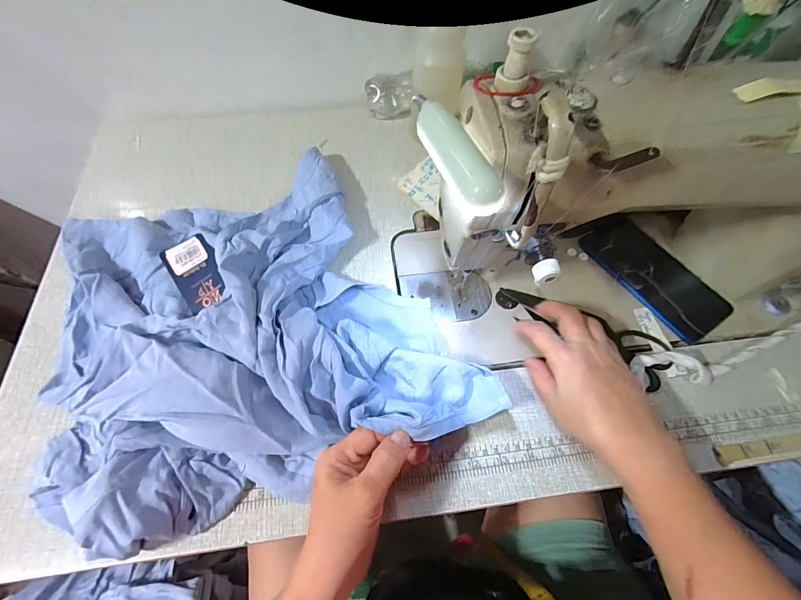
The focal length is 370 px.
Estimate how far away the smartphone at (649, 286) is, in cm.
41.2
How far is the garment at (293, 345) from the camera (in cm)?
36.1
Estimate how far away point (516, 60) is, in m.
0.200
